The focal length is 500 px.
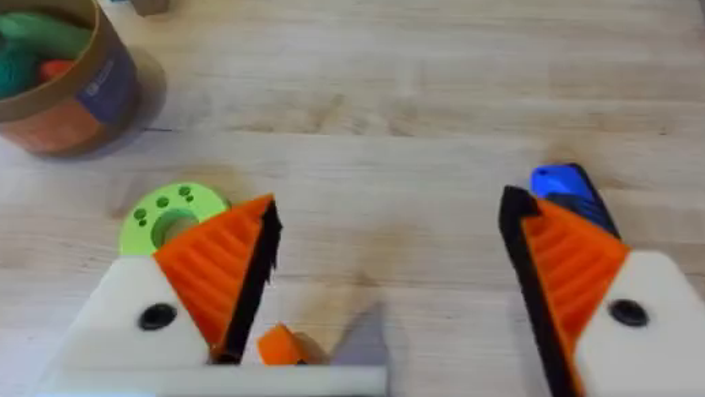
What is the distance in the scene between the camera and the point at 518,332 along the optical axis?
1.233ft

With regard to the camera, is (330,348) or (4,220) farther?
(4,220)

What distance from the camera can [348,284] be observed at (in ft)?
1.32

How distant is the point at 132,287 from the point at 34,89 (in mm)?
322

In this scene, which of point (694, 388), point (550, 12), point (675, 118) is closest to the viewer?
point (694, 388)

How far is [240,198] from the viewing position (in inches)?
17.41

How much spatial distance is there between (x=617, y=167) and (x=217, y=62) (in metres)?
0.40

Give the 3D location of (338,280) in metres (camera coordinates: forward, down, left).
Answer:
(0.404, 0.065, 0.011)

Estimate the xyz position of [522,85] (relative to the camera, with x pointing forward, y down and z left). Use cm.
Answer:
(47.1, -11.0, -16.5)

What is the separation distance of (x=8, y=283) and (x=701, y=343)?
1.577ft

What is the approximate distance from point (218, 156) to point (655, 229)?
1.256 ft

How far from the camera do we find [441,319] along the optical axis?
15.14 inches

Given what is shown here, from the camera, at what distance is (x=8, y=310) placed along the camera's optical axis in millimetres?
416

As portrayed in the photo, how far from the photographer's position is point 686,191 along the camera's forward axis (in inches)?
16.21

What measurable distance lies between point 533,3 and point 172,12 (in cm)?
39.1

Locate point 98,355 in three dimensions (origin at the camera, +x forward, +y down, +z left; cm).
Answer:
(11.2, 3.4, 5.4)

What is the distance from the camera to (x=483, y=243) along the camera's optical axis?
408 millimetres

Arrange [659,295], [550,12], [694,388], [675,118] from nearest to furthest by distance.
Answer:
[694,388] < [659,295] < [675,118] < [550,12]

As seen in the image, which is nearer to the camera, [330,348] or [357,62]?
[330,348]

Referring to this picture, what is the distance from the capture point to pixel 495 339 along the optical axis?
0.38 meters

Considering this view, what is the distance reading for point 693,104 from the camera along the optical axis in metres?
0.45

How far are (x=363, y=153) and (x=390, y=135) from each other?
0.03 metres
